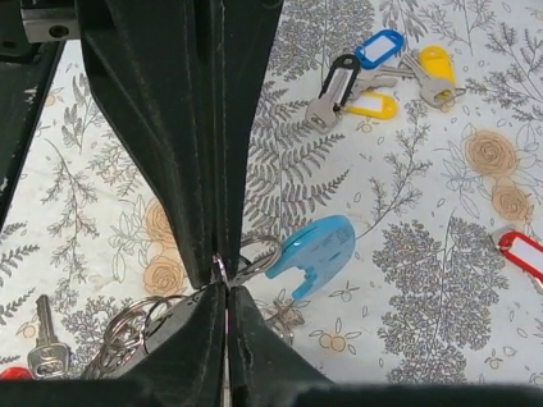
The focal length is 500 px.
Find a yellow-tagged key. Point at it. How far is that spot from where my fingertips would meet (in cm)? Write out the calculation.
Where the fingertips would meet: at (227, 298), depth ≈ 14.9 cm
Yellow-tagged key: at (377, 105), depth ≈ 37.8 cm
Ahead = object depth - fingertip depth = 37.8 - 14.9 = 22.9 cm
Right of the fingertips ≈ 11.2 cm
Down from the fingertips ≈ -11.7 cm
Total distance = sqrt(ahead^2 + right^2 + down^2) = sqrt(22.9^2 + 11.2^2 + (-11.7)^2) = 28.0 cm
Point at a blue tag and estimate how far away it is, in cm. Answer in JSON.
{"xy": [386, 44], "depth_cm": 39.9}
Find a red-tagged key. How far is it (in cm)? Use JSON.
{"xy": [516, 246], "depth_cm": 33.7}
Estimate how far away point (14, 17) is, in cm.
39.1
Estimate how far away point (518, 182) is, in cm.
35.9
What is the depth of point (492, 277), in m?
0.332
